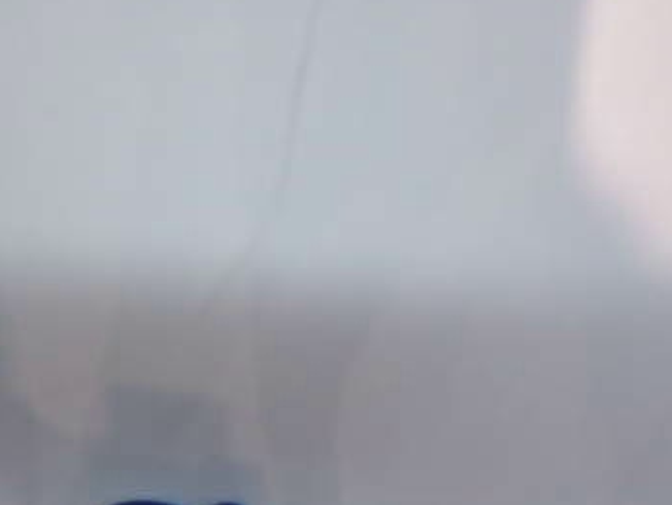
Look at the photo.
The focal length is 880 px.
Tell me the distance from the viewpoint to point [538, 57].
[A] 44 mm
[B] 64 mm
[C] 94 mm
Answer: [C] 94 mm
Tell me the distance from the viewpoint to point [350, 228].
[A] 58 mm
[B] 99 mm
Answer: [B] 99 mm
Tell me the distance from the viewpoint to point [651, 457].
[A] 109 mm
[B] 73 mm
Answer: [A] 109 mm
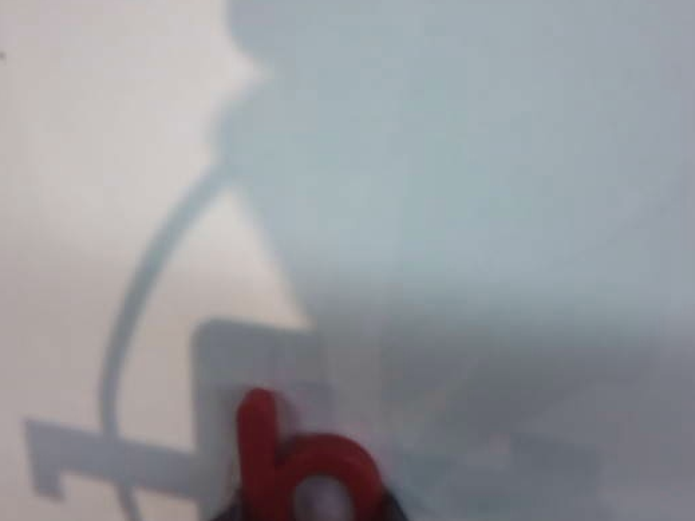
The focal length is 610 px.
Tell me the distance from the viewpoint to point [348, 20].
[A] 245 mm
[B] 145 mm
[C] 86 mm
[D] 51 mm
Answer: [C] 86 mm
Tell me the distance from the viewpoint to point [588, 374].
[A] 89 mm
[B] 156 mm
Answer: [A] 89 mm
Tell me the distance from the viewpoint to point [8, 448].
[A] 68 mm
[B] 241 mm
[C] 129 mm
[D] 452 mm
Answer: [C] 129 mm
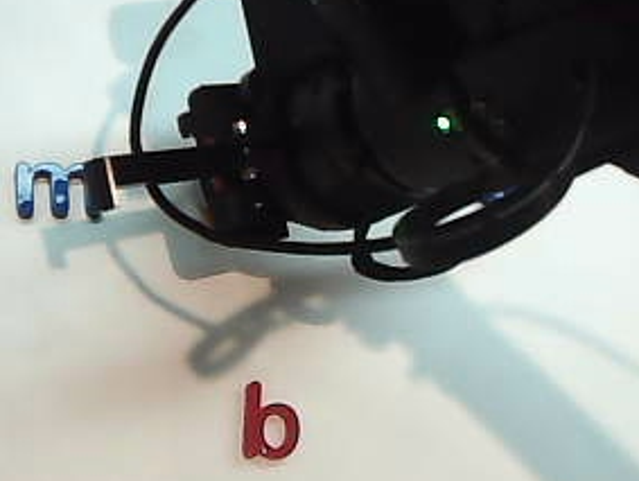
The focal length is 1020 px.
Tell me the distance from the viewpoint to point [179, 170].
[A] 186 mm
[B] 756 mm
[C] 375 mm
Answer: [C] 375 mm
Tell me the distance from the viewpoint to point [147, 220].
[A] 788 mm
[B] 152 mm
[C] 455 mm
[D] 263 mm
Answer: [C] 455 mm
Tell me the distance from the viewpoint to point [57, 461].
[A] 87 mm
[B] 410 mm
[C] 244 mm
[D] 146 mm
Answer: [B] 410 mm
